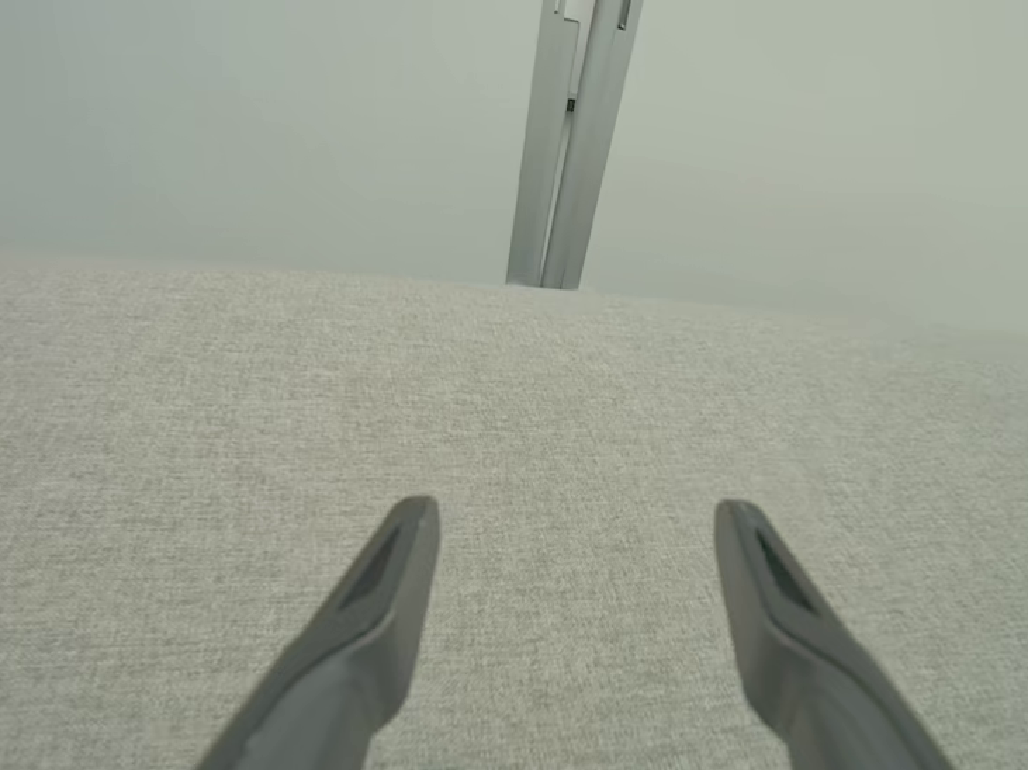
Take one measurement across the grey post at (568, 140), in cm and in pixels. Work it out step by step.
True span: about 7.6 cm
Endpoints: (525, 135), (610, 146)
Apparent span = sqrt((610 - 525)^2 + (146 - 135)^2) = 86 px
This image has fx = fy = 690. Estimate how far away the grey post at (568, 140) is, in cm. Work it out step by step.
Distance from the camera = focal length * true span / apparent span = 690 * 7.6 / 86 = 61.0 cm
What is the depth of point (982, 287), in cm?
77.8
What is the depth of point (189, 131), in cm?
53.2
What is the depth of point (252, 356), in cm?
24.9
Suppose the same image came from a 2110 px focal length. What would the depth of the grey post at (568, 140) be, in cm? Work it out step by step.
Distance from the camera = focal length * true span / apparent span = 2110 * 7.6 / 86 = 186.5 cm
